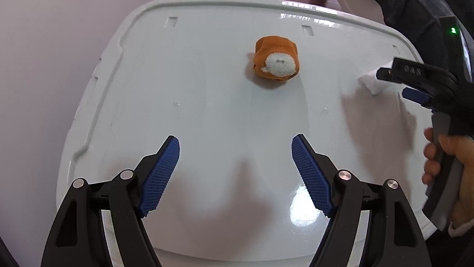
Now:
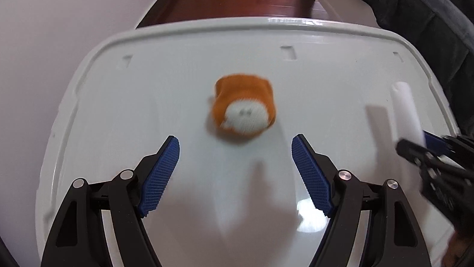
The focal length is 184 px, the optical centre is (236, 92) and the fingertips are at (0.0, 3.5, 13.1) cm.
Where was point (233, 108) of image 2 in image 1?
[272, 57]
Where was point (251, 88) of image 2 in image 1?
[284, 46]
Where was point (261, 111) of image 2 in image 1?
[291, 61]
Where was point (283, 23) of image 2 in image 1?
[304, 8]
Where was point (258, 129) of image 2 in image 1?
[288, 73]
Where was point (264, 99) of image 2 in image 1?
[293, 55]
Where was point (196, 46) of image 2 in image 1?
[234, 16]
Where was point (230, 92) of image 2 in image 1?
[270, 47]
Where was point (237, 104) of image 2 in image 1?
[274, 54]
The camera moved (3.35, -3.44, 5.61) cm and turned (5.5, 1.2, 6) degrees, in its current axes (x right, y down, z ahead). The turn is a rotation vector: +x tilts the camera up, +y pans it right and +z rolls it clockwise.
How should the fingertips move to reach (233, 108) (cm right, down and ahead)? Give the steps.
In image 1: (272, 57)
Lens distortion: small
With the camera's turn undone = (272, 57) rotated by (-5.5, -1.2, -6) degrees = (265, 72)
Disparity in y = 72 - 108 = -36 px
Pixels from centre = 72 - 92 = -20 px
Depth = (focal length · move down - pixels from centre · move ahead) / disparity = (184 · (-3.44) - (-20) · 5.61) / (-36) = (-632.96 - (-112.2)) / (-36) = -520.76 / (-36) = 14.5 cm
Right of the camera = (x - centre x) · depth / focal length = (233 - 236) · 14.5 / 184 = -0.2 cm
Down from the camera = (y - centre y) · depth / focal length = (108 - 92) · 14.5 / 184 = 1.3 cm
Offset = (right, down, depth) - fingertips = (-0.2, 1.3, 14.5) - (0.0, 3.5, 13.1) = (-0.2, -2.2, 1.4) cm
Would closing now pinch that exact spot? no
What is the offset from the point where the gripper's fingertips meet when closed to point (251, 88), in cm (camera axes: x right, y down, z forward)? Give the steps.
In image 1: (284, 46)
Lens distortion: too large to triangulate
Depth ≈ 14.4 cm
Right of the camera = (x - centre x) · depth / focal length = (251 - 236) · 14.4 / 184 = 1.2 cm
Down from the camera = (y - centre y) · depth / focal length = (88 - 92) · 14.4 / 184 = -0.3 cm
Offset = (right, down, depth) - fingertips = (1.2, -0.3, 14.4) - (0.0, 3.5, 13.1) = (1.2, -3.8, 1.3) cm
Would closing now pinch that exact spot? no
